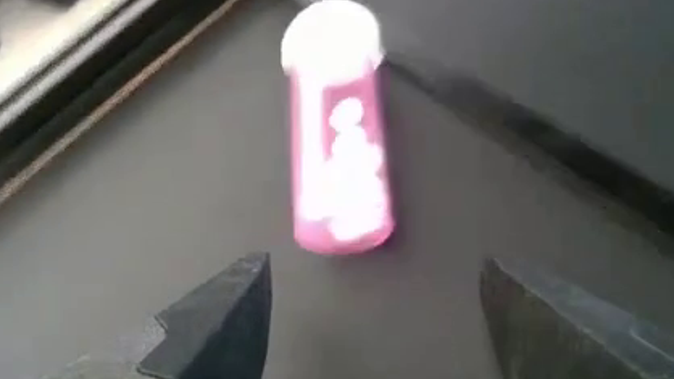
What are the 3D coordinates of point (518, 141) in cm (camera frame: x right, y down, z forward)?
(4.6, -1.2, 13.3)

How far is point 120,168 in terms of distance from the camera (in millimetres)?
172

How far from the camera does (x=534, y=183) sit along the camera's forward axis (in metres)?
0.126

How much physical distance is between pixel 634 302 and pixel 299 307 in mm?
73

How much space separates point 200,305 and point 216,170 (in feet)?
0.276

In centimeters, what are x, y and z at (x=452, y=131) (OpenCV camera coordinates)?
(3.1, -1.6, 14.1)

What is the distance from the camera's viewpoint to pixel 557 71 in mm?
141

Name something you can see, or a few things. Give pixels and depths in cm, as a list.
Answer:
- pink bottle (336, 126): 12.9 cm

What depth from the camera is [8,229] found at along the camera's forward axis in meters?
0.173

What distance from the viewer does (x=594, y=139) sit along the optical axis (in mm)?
127

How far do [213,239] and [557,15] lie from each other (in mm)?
117

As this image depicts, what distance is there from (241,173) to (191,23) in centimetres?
7.8

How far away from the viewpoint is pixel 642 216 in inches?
4.50

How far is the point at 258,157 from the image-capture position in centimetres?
15.7

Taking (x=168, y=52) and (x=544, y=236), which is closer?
(x=544, y=236)

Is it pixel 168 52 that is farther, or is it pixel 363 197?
pixel 168 52

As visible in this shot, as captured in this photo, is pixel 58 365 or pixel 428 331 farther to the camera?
pixel 58 365

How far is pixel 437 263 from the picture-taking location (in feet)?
0.401
